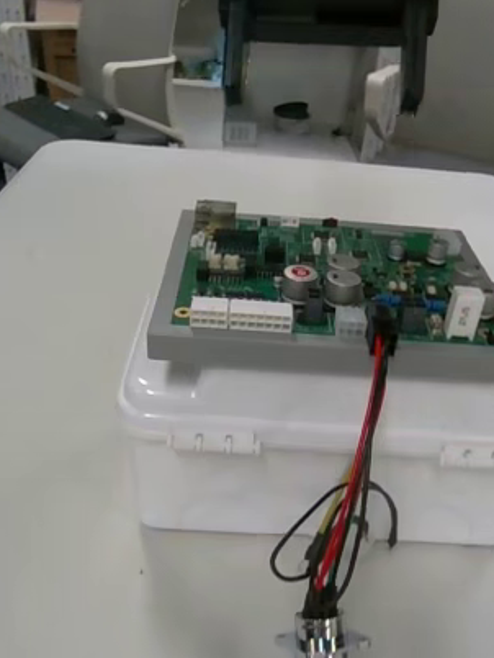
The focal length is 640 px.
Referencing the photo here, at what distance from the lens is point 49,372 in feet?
1.735

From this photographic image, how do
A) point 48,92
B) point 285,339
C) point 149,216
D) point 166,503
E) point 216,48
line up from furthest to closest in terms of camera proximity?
point 216,48 → point 48,92 → point 149,216 → point 166,503 → point 285,339

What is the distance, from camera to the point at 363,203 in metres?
0.915

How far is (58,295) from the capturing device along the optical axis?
0.637 meters

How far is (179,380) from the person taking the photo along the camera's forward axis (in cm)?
33.7

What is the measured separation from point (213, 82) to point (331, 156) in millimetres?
536

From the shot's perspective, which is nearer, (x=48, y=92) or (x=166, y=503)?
(x=166, y=503)

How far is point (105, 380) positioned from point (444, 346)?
299 millimetres

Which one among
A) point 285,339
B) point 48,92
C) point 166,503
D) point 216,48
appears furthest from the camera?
point 216,48

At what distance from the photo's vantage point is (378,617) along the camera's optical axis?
0.347 m

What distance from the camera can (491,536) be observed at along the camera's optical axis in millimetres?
384

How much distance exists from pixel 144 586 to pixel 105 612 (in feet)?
0.086

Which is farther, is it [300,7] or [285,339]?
[300,7]

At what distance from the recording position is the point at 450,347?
316mm

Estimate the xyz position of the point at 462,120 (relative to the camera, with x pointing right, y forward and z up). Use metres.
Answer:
(0.598, 1.820, 0.576)

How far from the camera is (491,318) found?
34.1 centimetres

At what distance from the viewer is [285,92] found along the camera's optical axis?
9.348ft

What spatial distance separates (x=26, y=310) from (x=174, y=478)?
315 millimetres

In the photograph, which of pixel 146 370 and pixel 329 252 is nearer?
pixel 146 370

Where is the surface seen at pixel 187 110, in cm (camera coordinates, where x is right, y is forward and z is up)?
(-22.2, 253.9, 82.0)

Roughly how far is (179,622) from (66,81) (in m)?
2.156

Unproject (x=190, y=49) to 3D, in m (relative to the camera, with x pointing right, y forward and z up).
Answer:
(-0.215, 2.623, 1.075)

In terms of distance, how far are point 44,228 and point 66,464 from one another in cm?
40.5
